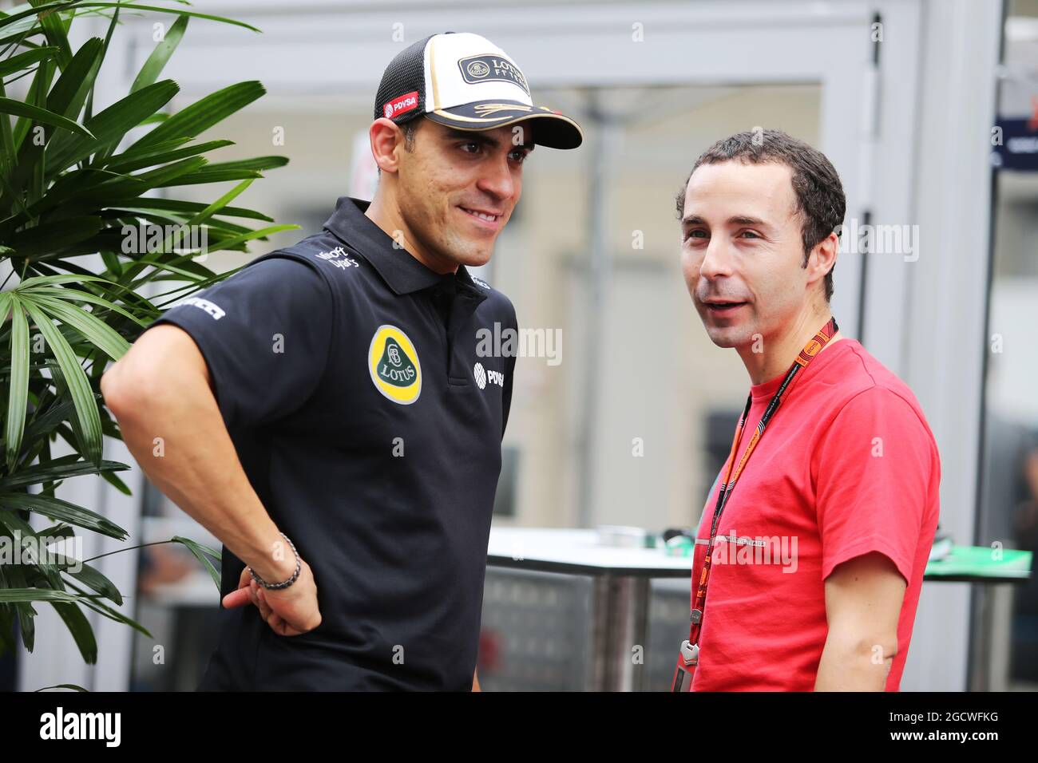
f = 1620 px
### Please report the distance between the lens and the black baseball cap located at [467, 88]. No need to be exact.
181 cm

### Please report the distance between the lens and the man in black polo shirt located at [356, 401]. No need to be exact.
173 cm

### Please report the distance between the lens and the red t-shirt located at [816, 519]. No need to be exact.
170 cm

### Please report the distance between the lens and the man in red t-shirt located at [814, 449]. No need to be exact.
170 cm

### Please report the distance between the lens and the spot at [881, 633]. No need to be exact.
164 cm

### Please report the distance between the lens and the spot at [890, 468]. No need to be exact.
164 cm

